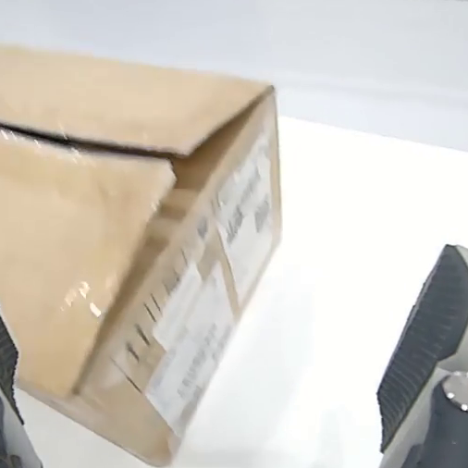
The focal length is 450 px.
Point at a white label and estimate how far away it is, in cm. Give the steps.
Position in the image: (186, 370)
Opposite edges: (161, 415), (227, 292)
Size in pixels = √((227 − 161)² + (415 − 292)²) = 140 px
Actual size ≈ 9.4 cm
Distance from the camera = focal length × actual size / size in pixels = 450 × 9.4 / 140 = 30.2 cm
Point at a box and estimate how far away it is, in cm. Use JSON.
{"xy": [116, 203], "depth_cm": 24.4}
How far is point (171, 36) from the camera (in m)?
1.875
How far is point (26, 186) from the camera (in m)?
0.265
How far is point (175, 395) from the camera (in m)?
0.302
